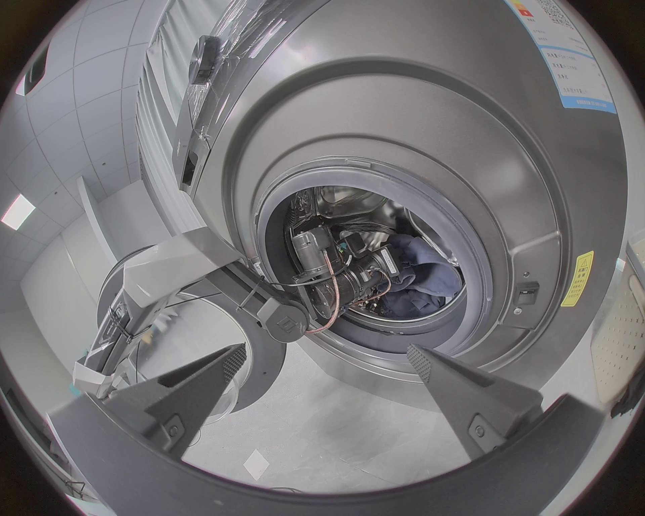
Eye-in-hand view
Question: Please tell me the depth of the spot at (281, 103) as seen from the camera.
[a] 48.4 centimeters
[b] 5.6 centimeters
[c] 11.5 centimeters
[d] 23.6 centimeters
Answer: [c]

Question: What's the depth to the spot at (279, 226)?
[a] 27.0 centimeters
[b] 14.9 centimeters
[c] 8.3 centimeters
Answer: [a]

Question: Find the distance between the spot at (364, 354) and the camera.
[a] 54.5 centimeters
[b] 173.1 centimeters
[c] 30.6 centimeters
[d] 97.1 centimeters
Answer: [c]

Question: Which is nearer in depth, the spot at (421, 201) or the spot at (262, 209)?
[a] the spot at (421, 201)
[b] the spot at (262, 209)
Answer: [a]

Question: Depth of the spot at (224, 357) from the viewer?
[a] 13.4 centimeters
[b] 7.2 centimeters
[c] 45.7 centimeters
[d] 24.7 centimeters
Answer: [b]

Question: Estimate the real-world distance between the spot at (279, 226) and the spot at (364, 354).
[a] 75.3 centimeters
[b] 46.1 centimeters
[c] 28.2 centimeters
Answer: [c]

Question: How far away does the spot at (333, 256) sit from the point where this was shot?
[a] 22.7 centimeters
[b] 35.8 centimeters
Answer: [a]

